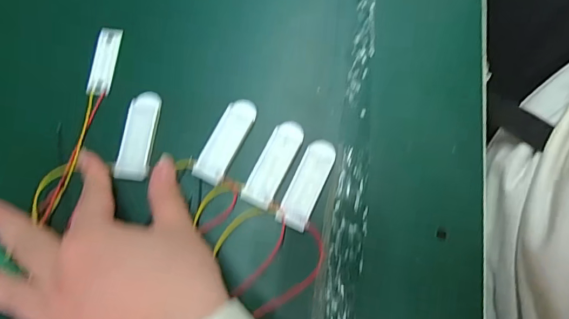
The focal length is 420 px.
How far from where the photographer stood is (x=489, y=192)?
12.29 inches

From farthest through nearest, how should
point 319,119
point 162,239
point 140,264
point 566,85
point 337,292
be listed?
point 566,85, point 319,119, point 337,292, point 162,239, point 140,264

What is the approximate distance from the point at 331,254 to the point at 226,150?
0.316 feet

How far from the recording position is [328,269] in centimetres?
26.2

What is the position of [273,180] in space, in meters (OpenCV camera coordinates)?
(-0.007, 0.014, 0.272)

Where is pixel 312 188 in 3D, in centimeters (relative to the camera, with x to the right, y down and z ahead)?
(1.8, 1.9, 27.2)

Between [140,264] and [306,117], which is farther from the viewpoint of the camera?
[306,117]

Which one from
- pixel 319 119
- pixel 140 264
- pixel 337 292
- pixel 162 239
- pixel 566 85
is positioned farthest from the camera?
pixel 566 85

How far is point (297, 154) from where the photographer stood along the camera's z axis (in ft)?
0.908

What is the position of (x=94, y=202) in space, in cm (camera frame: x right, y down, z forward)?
(-11.1, 2.5, 24.2)

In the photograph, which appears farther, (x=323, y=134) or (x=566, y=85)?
(x=566, y=85)

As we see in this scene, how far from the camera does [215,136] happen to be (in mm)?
280

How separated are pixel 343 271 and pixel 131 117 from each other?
17.4cm

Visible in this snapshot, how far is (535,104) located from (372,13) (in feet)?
0.496

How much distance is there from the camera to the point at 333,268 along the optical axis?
0.262 m

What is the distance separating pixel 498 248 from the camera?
298mm

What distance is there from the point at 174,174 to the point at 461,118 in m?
0.198

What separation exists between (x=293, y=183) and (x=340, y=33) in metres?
0.120

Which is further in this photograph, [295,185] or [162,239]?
[295,185]

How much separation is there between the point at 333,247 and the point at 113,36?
22.0 cm

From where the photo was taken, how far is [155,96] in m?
0.290

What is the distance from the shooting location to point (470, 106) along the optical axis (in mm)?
287

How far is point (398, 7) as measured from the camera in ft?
1.003
